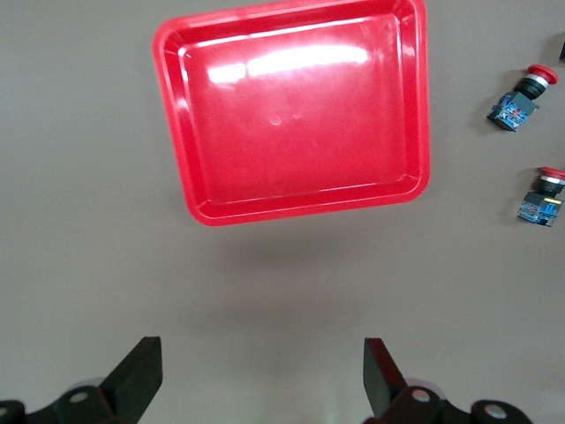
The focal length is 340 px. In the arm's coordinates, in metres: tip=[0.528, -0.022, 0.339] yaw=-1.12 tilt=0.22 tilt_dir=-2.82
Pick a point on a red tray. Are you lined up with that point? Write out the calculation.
Red tray: pixel (297, 97)
Where the gripper would land: (284, 187)
Gap right in the image ≈ 0.020 m
Gap up in the image ≈ 0.121 m
Image right, in the arm's axes = (cos(yaw), sin(yaw)) = (cos(-1.12), sin(-1.12)) = (0.436, -0.900)
Image up, in the arm's axes = (-sin(yaw), cos(yaw)) = (0.900, 0.436)
Move = gap right × image right + gap up × image up = 0.020 × (0.436, -0.900) + 0.121 × (0.900, 0.436) = (0.118, 0.035) m
New position = tip + move = (0.528, -0.022) + (0.118, 0.035) = (0.646, 0.013) m
Distance to move = √(0.118² + 0.035²) = 0.123 m
Lined up (within 0.02 m)? 0.123 ≥ 0.02, so no
